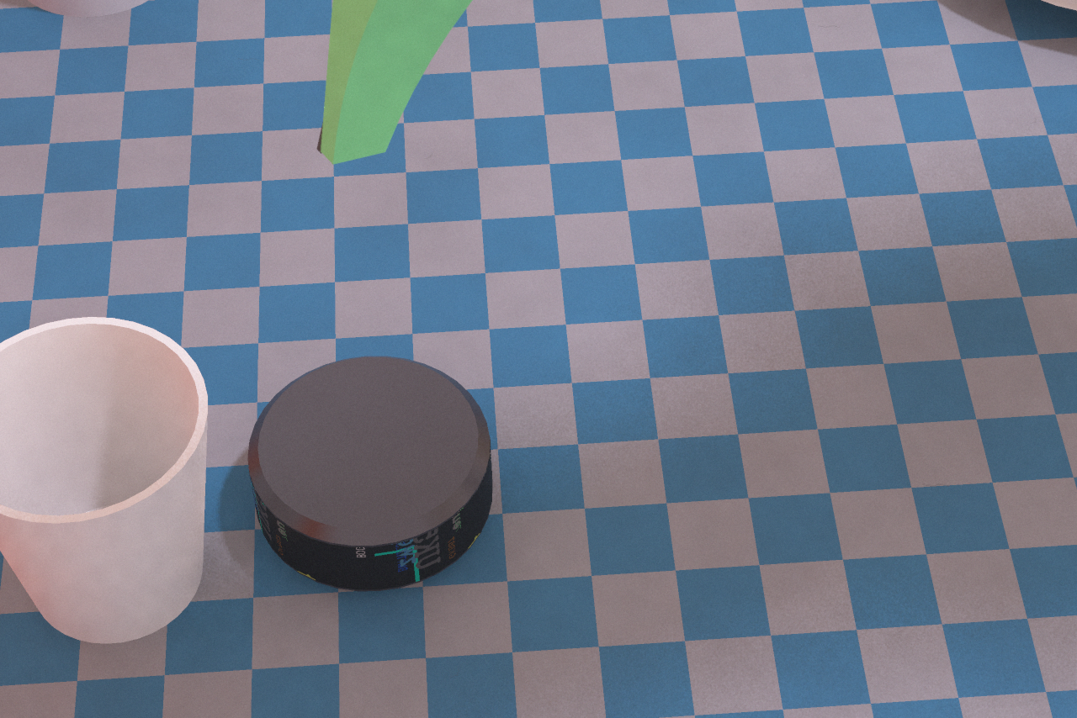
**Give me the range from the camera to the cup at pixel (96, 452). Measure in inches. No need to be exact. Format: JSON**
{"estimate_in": 31}

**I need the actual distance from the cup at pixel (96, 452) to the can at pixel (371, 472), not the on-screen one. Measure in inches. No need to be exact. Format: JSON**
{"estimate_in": 4}

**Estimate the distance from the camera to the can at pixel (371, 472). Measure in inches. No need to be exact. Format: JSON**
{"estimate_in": 30}

